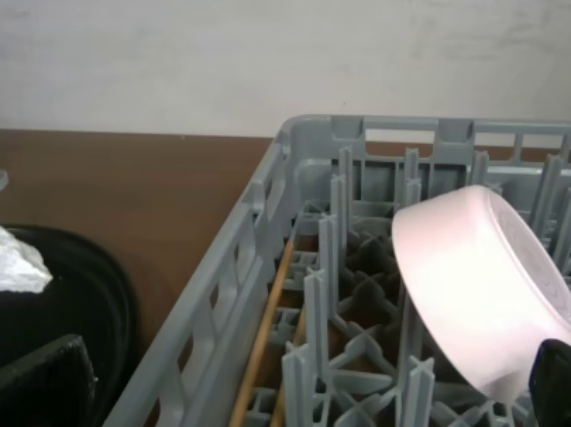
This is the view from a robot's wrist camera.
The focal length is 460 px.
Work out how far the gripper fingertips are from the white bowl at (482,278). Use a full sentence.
The distance separating the white bowl at (482,278) from the fingertips is 14.3 centimeters.

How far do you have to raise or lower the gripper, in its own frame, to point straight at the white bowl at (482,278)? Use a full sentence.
The gripper's vertical error to the white bowl at (482,278), expressed in its own frame, is 5.3 centimeters down.

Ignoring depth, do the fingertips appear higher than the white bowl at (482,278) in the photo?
No.

